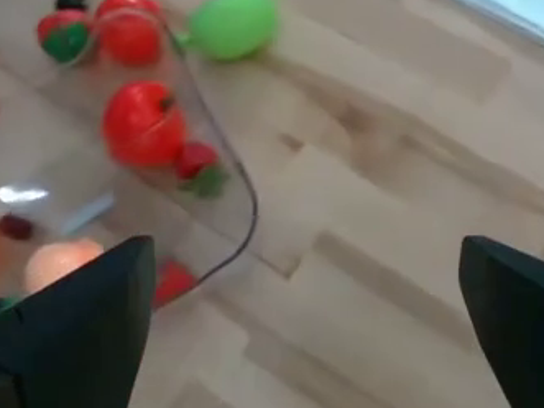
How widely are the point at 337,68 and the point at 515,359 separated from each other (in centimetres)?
32.8

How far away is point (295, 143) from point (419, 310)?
14.2 centimetres

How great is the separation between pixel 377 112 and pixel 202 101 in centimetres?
13.1

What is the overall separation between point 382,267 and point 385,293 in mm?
17

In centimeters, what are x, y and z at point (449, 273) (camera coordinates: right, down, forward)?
(11.6, 4.5, 35.3)

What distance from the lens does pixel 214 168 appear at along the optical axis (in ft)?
1.197

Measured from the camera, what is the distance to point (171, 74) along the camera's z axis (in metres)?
0.415

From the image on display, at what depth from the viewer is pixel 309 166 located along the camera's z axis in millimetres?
383

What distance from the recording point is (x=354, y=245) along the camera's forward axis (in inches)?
14.41

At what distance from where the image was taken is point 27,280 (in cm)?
35.7

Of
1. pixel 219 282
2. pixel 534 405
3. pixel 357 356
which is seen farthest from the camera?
pixel 219 282

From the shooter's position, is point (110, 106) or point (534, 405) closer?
point (534, 405)

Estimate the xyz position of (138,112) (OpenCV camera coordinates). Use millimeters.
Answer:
(-87, -60, 349)

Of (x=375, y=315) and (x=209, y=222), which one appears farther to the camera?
(x=209, y=222)

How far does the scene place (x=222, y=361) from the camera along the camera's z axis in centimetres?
36.1

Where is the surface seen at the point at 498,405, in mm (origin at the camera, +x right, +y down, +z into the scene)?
(138, 122, 332)

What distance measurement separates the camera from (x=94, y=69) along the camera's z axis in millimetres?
425

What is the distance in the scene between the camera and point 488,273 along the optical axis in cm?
10.4

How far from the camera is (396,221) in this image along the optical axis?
14.40 inches

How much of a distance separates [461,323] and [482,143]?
0.122m

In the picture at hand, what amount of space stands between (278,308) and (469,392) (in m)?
0.129

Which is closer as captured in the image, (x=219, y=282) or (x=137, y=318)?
(x=137, y=318)

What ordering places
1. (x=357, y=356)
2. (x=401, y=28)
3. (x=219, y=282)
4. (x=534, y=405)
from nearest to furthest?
(x=534, y=405), (x=357, y=356), (x=219, y=282), (x=401, y=28)
